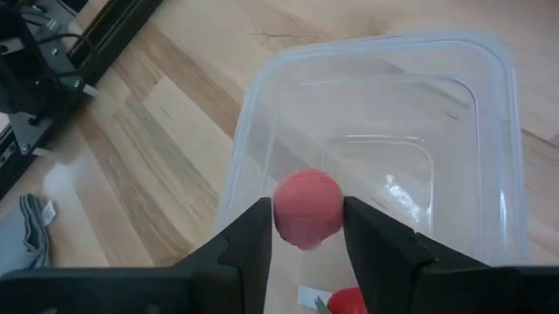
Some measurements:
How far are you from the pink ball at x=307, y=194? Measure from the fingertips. 0.4 in.
